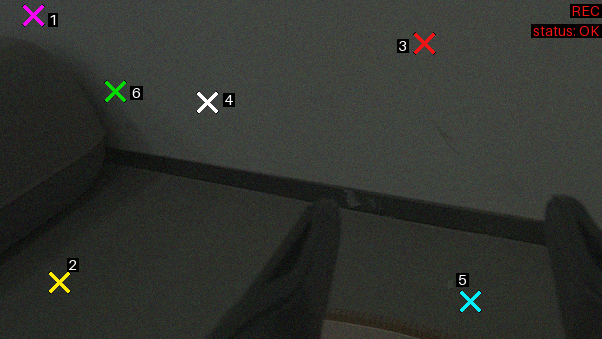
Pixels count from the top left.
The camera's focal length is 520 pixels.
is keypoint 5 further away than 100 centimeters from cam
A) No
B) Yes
A

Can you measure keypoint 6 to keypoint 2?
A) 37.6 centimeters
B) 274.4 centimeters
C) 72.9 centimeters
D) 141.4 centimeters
A

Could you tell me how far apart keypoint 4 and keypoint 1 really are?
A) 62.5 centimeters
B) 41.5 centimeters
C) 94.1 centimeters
B

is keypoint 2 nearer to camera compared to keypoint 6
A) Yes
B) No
A

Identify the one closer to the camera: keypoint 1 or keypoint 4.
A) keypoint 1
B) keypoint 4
B

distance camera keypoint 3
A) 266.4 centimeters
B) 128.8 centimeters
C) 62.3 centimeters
C

